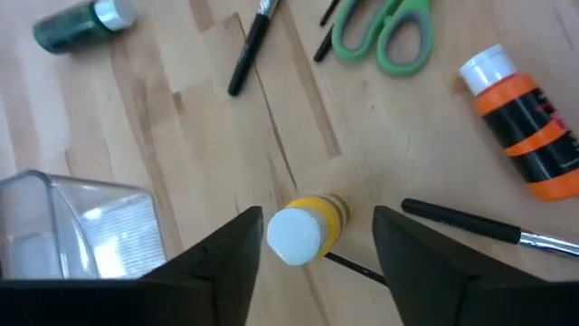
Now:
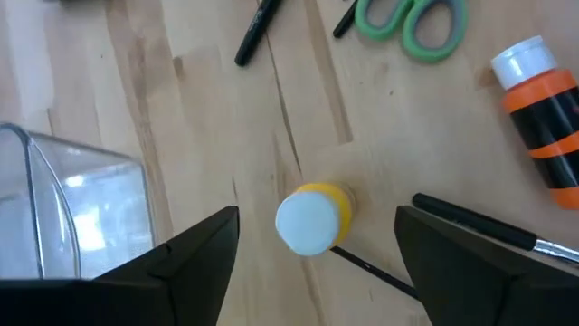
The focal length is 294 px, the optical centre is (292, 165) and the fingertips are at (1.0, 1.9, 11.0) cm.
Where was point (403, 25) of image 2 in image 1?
[376, 46]
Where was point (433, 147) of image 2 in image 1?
[417, 154]
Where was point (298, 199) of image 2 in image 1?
[284, 215]
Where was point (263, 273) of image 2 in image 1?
[269, 284]
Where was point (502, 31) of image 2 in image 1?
[468, 41]
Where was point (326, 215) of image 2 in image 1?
[310, 227]
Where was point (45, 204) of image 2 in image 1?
[67, 238]
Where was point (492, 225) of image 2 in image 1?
[477, 222]
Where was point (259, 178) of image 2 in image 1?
[258, 196]
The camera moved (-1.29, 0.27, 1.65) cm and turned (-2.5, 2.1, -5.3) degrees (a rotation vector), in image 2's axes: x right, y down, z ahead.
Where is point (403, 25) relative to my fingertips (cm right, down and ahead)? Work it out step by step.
In image 1: (376, 46)
Lens distortion: small
Corrected for the turn = (376, 46) rotated by (2.5, -2.1, 5.3) degrees = (377, 40)
Parallax in x = 377 - 403 = -26 px
Pixels from centre = 377 - 292 = 85 px
Depth = (focal length * move right - pixels from centre * move ahead) / parallax = (294 * (-1.29) - 85 * 1.65) / (-26) = (-379.26 - 140.25) / (-26) = -519.51 / (-26) = 20.0 cm
Right of the camera ~ 7.7 cm
Down from the camera ~ -9.6 cm
Offset = (right, down, depth) - fingertips = (7.7, -9.6, 20.0) - (1.0, 1.9, 11.0) = (6.7, -11.5, 9.0) cm
Between the fingers? no
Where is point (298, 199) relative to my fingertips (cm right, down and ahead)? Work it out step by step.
In image 1: (284, 215)
Lens distortion: small
Corrected for the turn = (284, 215) rotated by (2.5, -2.1, 5.3) degrees = (269, 201)
Parallax in x = 269 - 298 = -29 px
Pixels from centre = 269 - 292 = -23 px
Depth = (focal length * move right - pixels from centre * move ahead) / parallax = (294 * (-1.29) - (-23) * 1.65) / (-29) = (-379.26 - (-37.95)) / (-29) = -341.31 / (-29) = 11.8 cm
Right of the camera = (x - centre x) * depth / focal length = (298 - 292) * 11.8 / 294 = 0.2 cm
Down from the camera = (y - centre y) * depth / focal length = (199 - 165) * 11.8 / 294 = 1.4 cm
Offset = (right, down, depth) - fingertips = (0.2, 1.4, 11.8) - (1.0, 1.9, 11.0) = (-0.8, -0.5, 0.8) cm
Between the fingers? maybe
